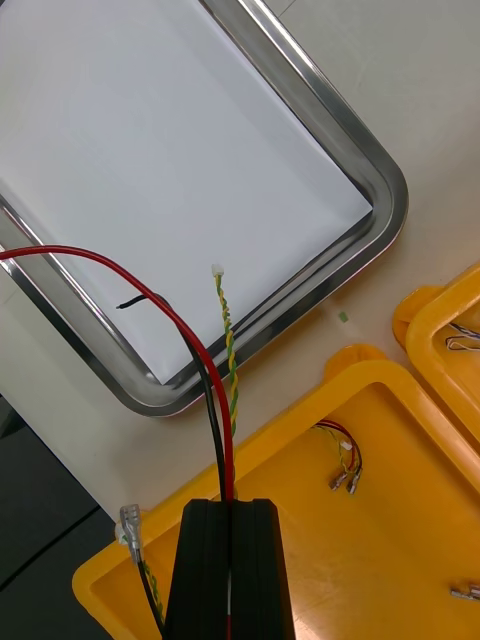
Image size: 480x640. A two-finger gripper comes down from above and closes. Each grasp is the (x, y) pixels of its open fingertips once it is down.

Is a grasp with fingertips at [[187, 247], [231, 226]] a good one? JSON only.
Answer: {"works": false, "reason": "misses"}

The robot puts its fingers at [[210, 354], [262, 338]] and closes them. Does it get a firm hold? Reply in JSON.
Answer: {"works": true}

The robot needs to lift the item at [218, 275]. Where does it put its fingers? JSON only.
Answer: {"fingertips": [[204, 342], [256, 321]]}

